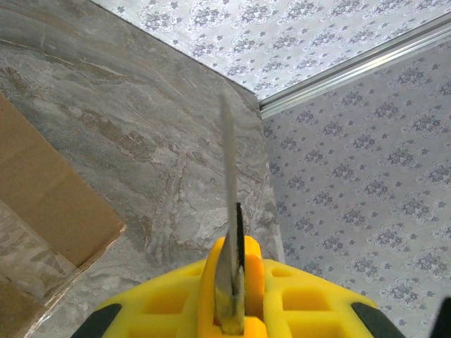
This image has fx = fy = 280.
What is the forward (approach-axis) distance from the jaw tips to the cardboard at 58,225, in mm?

61 mm

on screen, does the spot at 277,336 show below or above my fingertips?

below

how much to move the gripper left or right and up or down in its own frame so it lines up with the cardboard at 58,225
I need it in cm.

10.2 cm to the left and 2.8 cm down

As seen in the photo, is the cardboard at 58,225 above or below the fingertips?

above

